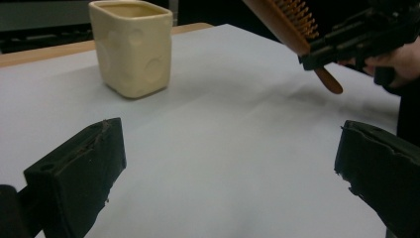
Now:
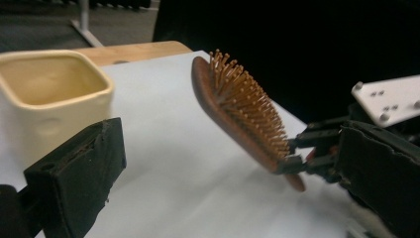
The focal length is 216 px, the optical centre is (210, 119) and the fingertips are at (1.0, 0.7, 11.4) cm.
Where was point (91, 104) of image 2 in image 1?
[160, 23]
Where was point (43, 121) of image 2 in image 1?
[132, 31]
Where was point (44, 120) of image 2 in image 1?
[132, 30]
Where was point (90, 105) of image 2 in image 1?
[159, 23]
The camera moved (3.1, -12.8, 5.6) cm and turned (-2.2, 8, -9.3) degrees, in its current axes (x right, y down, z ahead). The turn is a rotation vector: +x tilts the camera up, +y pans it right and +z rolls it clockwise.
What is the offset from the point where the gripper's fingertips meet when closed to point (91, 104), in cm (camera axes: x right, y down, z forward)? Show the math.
Same point in image 1: (160, 23)
Lens distortion: small
With the camera's turn undone = (160, 23) rotated by (2.2, -8, 9.3) degrees = (144, -1)
Parallax in y = -1 - 104 = -105 px
Pixels from centre = -1 - 119 = -120 px
Depth = (focal length * move down - pixels from centre * move ahead) / parallax = (216 * (-12.8) - (-120) * 5.6) / (-105) = (-2764.8 - (-672)) / (-105) = -2092.8 / (-105) = 19.9 cm
Right of the camera = (x - centre x) * depth / focal length = (91 - 210) * 19.9 / 216 = -11.0 cm
Down from the camera = (y - centre y) * depth / focal length = (104 - 119) * 19.9 / 216 = -1.4 cm
Offset = (right, down, depth) - fingertips = (-11.0, -1.4, 19.9) - (1.0, 0.7, 11.4) = (-12.0, -2.1, 8.5) cm
Between the fingers? no
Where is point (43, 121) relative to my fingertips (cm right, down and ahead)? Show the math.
Same point in image 1: (132, 31)
Lens distortion: small
With the camera's turn undone = (132, 31) rotated by (2.2, -8, 9.3) degrees = (112, 1)
Parallax in y = 1 - 121 = -120 px
Pixels from centre = 1 - 119 = -118 px
Depth = (focal length * move down - pixels from centre * move ahead) / parallax = (216 * (-12.8) - (-118) * 5.6) / (-120) = (-2764.8 - (-660.8)) / (-120) = -2104 / (-120) = 17.5 cm
Right of the camera ≈ -13.7 cm
Down from the camera ≈ 0.2 cm
Offset = (right, down, depth) - fingertips = (-13.7, 0.2, 17.5) - (1.0, 0.7, 11.4) = (-14.7, -0.5, 6.1) cm
Between the fingers? no
